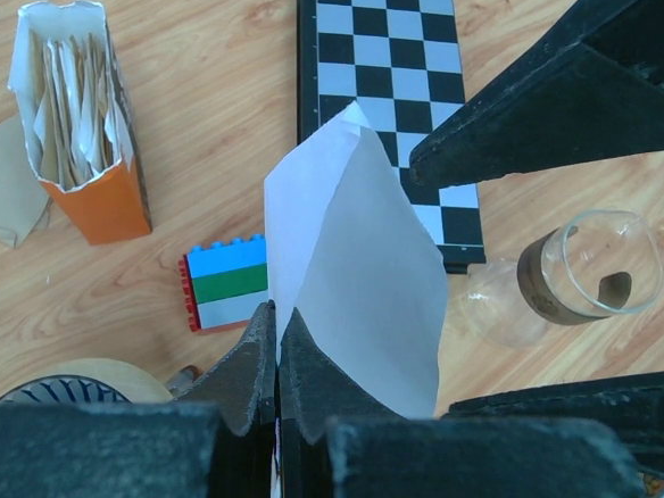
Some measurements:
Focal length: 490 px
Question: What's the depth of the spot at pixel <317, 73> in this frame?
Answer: Approximately 46.5 centimeters

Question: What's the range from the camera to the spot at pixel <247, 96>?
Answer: Approximately 48.6 centimeters

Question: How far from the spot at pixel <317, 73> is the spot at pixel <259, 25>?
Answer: Approximately 10.8 centimeters

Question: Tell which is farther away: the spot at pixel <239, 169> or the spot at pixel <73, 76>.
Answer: The spot at pixel <239, 169>

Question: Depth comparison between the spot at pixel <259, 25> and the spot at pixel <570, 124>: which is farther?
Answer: The spot at pixel <259, 25>

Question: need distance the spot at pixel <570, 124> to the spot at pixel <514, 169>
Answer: Approximately 1.8 centimeters

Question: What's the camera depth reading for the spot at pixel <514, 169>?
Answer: Approximately 12.7 centimeters

